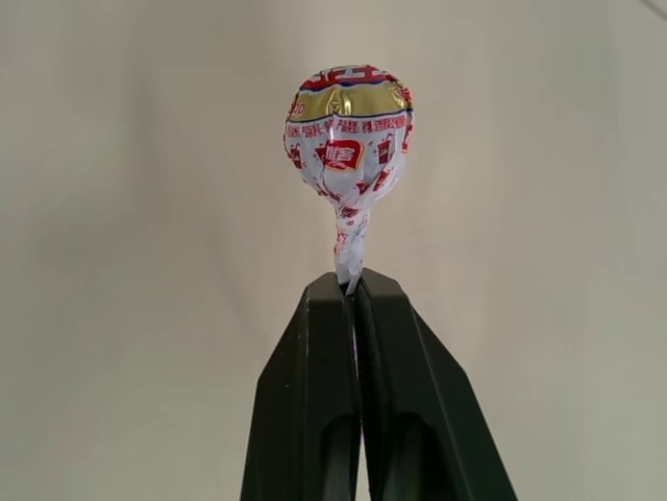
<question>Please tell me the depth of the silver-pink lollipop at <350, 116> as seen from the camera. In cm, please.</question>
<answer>Roughly 8.1cm.</answer>
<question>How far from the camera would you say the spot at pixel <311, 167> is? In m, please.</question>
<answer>Estimated at 0.084m.</answer>
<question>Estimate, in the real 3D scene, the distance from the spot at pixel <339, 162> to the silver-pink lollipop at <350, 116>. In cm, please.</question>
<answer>Around 0.9cm, point to point.</answer>
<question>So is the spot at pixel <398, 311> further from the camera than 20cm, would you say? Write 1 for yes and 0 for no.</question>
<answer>0</answer>
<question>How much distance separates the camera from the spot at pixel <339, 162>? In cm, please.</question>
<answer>About 8.2cm.</answer>
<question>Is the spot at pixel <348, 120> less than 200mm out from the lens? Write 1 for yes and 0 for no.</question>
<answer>1</answer>
